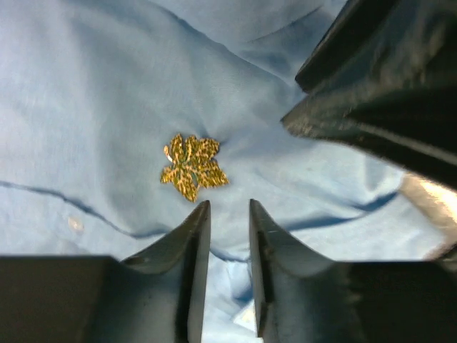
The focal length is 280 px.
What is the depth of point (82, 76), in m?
0.152
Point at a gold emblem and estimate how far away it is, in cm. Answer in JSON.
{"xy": [192, 168], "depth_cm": 17.7}
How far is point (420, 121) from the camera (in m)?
0.083
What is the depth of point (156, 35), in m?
0.145
